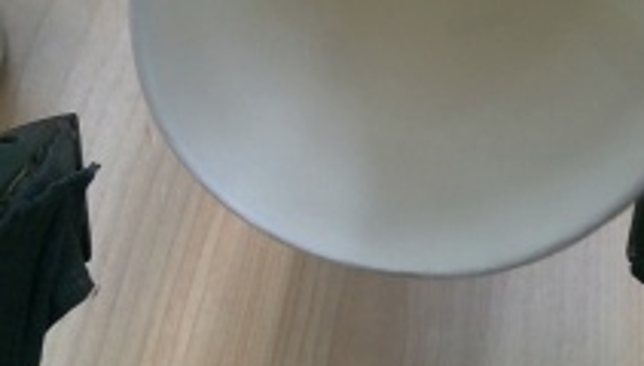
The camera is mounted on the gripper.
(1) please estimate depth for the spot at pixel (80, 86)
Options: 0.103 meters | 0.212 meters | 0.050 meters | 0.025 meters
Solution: 0.212 meters
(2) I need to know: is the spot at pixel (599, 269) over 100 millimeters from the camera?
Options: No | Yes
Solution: Yes
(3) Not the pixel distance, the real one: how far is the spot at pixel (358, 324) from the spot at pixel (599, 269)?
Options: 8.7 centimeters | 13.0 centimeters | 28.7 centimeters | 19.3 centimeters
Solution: 8.7 centimeters
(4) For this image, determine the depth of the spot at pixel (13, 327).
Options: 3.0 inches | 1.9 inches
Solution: 3.0 inches
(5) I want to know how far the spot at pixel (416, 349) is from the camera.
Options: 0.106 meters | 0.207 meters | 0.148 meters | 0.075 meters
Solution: 0.207 meters
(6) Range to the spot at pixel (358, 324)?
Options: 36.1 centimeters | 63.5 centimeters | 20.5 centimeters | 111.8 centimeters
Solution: 20.5 centimeters
